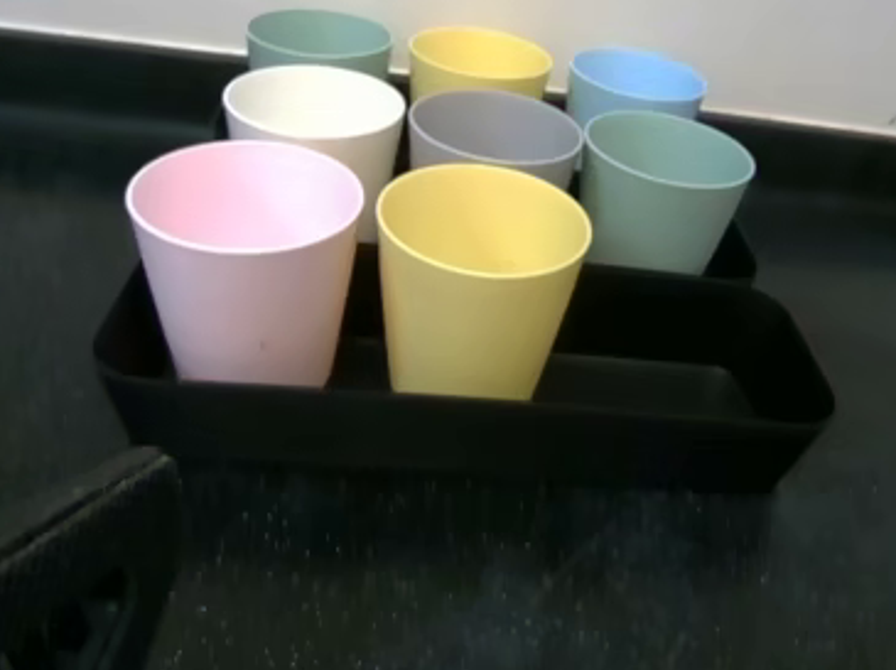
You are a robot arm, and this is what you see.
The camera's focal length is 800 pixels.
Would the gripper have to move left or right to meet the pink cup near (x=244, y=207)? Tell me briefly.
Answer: Left, I think.
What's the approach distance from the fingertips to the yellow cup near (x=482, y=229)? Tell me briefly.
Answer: It's 20.6 centimeters.
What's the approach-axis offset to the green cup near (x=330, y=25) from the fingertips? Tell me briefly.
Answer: Something like 37.1 centimeters.
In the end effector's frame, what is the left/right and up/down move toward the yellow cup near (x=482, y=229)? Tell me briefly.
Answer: Shift 2.7 centimeters left and 4.7 centimeters down.
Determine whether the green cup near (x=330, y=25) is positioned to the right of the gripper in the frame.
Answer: No
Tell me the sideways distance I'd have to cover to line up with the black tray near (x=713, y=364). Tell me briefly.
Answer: I'd say 7.2 centimeters right.
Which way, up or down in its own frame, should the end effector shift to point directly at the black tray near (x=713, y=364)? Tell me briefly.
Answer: It's down.
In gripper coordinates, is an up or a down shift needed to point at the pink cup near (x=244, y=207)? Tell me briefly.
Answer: You'd move down.
